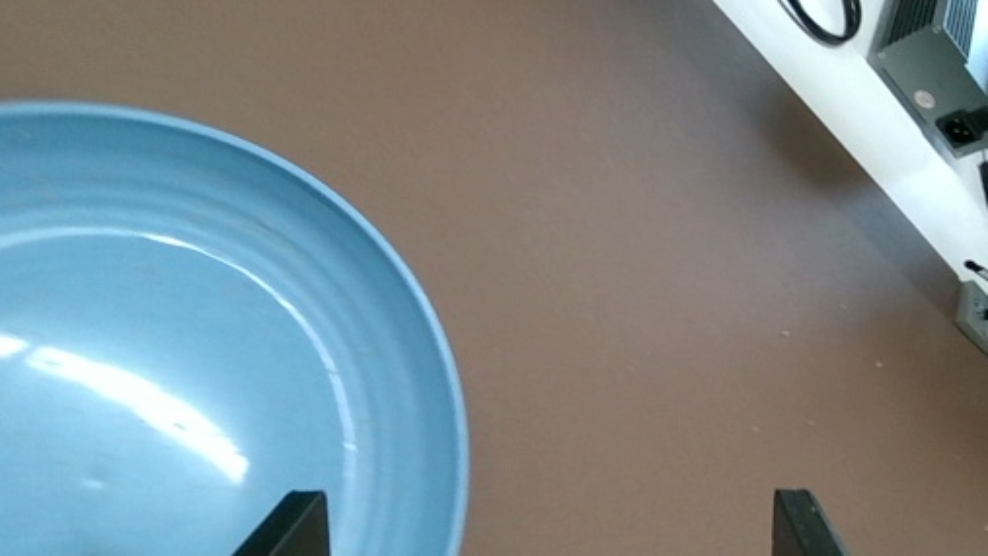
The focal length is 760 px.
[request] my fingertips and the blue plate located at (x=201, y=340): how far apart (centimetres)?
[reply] 12.9
